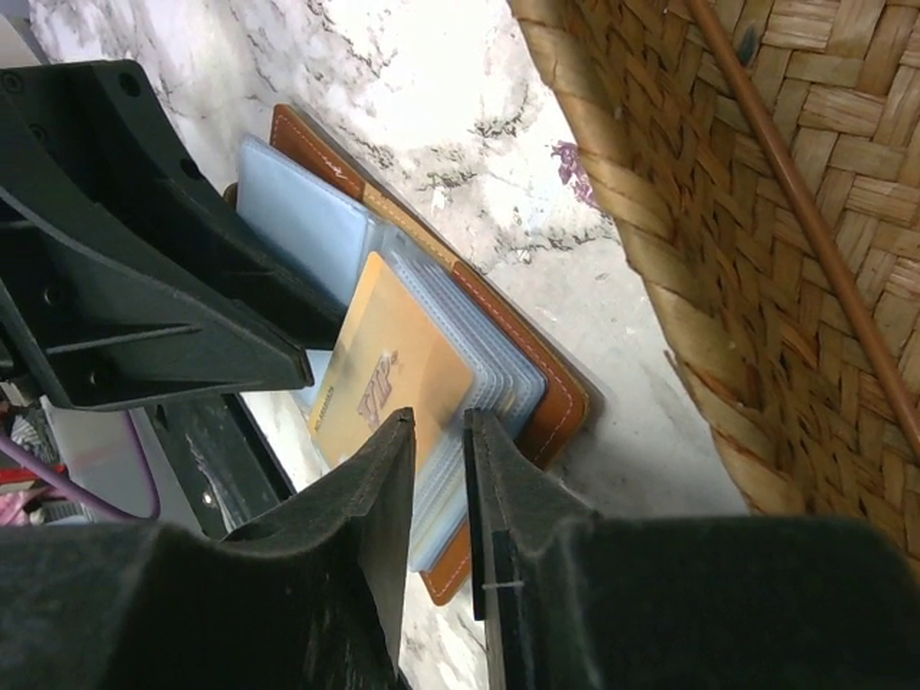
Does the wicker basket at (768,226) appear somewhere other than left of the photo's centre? yes
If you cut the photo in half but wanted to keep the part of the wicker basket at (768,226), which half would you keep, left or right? right
